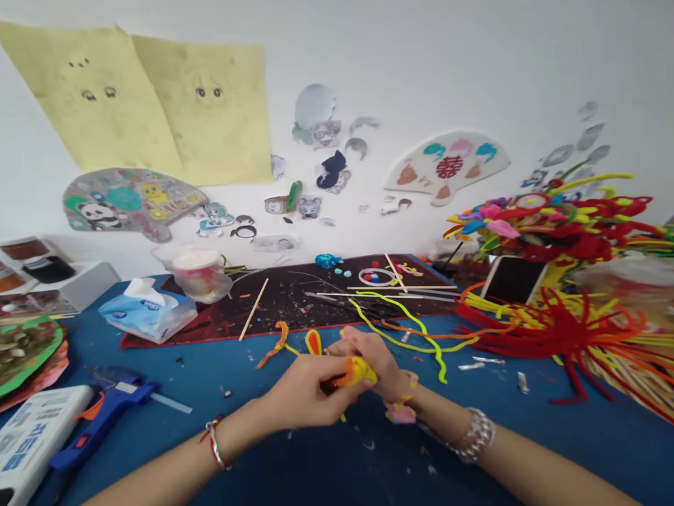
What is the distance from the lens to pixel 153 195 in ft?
1.447

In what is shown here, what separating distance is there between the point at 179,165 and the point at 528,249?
75.6cm

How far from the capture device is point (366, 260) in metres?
0.675

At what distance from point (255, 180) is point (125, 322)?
1.547ft

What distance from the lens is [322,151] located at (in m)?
0.521

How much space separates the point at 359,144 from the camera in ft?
1.771

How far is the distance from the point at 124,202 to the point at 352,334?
600 mm

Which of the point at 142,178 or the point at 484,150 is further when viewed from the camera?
the point at 484,150

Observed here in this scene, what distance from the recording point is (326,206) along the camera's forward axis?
1.995ft

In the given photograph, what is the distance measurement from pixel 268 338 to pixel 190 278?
0.214 metres

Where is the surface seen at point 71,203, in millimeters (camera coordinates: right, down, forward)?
(-600, -153, 397)

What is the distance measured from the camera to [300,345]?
37.4 cm

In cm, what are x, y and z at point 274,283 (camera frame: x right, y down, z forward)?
(-15.8, 10.3, 53.8)

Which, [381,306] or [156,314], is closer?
[156,314]

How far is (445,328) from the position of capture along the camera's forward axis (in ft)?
1.475

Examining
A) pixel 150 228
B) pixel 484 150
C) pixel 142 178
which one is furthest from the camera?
pixel 484 150

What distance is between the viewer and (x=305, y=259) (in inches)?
26.54

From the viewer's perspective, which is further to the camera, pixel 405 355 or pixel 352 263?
pixel 352 263

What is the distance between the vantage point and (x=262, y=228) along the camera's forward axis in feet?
1.912

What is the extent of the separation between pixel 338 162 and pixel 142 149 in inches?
16.83

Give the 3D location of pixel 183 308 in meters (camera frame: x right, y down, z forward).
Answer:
(-0.278, 0.134, 0.352)

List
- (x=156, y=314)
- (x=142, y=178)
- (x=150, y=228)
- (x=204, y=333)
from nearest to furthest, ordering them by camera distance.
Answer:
1. (x=156, y=314)
2. (x=204, y=333)
3. (x=142, y=178)
4. (x=150, y=228)

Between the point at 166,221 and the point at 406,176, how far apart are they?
0.627 metres
